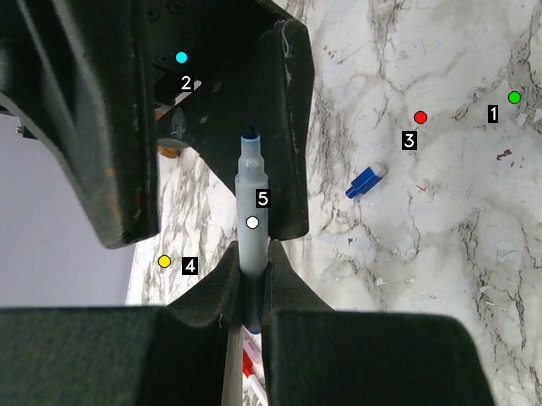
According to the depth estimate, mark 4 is 57 cm from the camera.
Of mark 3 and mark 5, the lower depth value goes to mark 5.
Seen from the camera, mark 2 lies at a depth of 13 cm.
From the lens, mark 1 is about 23 cm away.
